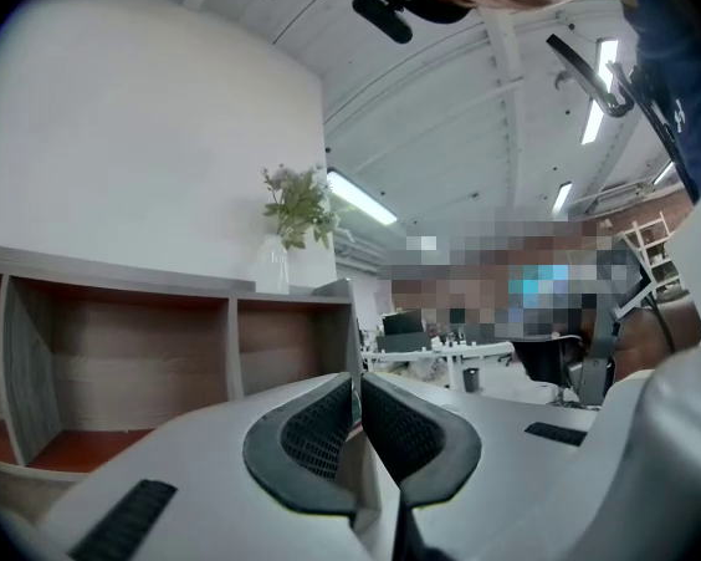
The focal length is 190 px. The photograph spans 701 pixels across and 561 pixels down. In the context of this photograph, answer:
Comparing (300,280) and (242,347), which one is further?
(300,280)

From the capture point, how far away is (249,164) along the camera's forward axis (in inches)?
17.46

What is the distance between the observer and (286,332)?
16.69 inches

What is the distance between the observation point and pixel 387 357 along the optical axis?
2572 millimetres

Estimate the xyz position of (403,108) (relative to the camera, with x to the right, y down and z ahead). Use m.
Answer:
(0.467, -1.526, 1.295)

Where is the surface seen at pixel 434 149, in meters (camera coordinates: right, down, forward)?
(0.943, -1.475, 1.771)

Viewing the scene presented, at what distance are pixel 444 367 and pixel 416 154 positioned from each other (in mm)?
2922

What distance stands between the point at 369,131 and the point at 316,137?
1140 millimetres

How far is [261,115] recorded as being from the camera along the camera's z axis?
1.674ft

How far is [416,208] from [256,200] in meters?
2.964

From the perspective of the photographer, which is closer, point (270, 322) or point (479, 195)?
point (270, 322)

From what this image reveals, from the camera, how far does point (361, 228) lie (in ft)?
10.873

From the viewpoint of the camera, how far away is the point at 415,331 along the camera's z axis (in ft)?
7.914

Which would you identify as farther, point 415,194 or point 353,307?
point 415,194

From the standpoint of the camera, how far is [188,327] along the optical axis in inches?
10.57

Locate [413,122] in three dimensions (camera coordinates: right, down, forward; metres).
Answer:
(0.596, -1.507, 1.434)

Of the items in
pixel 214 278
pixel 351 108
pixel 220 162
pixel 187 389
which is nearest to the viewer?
pixel 187 389

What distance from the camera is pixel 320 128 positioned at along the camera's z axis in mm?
783

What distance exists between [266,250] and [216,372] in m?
0.248

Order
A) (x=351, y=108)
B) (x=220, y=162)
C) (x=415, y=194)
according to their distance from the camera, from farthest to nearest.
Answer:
(x=415, y=194), (x=351, y=108), (x=220, y=162)

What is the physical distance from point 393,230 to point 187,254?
11.300 feet

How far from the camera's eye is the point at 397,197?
2.579 m

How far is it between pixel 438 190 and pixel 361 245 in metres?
1.786
